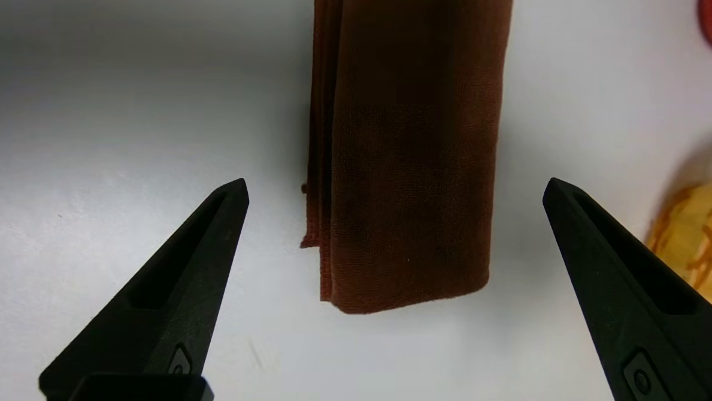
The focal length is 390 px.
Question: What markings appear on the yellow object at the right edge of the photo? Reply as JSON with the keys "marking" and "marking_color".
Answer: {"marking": "irregular streaks", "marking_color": "brown"}

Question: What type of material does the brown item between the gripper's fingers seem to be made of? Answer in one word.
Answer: Fabric

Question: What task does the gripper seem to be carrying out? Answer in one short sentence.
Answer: The gripper seems to be positioning itself to pick up or fold the brown cloth.

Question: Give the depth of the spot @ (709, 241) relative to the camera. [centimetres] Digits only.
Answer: 24.7

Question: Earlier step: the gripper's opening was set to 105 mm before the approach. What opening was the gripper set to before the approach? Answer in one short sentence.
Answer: The gripper's opening was set to 105 mm.

